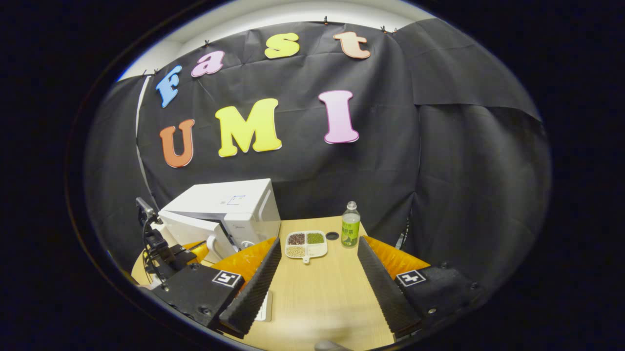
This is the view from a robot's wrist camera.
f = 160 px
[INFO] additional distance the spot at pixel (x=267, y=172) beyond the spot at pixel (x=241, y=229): 0.42m.
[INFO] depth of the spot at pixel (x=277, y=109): 0.69m.
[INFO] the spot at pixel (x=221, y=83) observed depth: 0.58m.
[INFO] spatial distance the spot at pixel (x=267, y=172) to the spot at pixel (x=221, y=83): 0.65m.
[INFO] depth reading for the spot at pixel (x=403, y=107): 0.66m.
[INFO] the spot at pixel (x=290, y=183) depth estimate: 0.80m.
